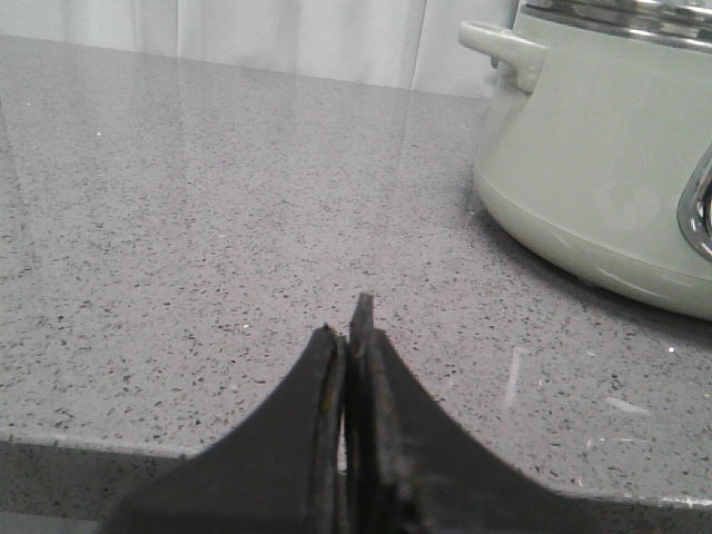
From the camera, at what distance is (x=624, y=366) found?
0.250 metres

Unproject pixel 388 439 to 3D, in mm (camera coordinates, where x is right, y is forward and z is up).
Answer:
(4, 75, -27)

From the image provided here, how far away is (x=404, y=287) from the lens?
0.948 ft

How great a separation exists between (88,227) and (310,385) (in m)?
0.257

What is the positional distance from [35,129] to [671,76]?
0.436 meters

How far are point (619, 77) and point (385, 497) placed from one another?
24.9 centimetres

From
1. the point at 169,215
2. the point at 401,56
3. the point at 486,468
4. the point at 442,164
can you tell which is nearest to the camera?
the point at 486,468

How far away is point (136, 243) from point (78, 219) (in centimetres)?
4.3

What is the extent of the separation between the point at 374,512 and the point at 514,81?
10.91 inches

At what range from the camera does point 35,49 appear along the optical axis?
0.685m

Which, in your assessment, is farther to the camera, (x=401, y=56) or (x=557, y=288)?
(x=401, y=56)

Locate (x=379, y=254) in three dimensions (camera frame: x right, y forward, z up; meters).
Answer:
(0.013, 0.318, -0.007)

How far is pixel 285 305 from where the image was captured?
0.858 feet

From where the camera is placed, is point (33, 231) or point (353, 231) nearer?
point (33, 231)

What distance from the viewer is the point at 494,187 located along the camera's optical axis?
0.332 metres

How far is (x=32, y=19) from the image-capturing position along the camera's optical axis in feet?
2.391

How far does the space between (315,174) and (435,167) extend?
0.113m

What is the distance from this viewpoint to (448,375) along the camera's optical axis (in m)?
0.229

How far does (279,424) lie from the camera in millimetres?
77

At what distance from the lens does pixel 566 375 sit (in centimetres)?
24.0

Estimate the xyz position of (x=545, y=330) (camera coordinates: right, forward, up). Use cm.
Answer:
(9.2, 26.8, -4.3)

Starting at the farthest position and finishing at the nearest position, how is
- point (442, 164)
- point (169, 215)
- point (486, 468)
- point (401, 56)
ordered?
point (401, 56) → point (442, 164) → point (169, 215) → point (486, 468)
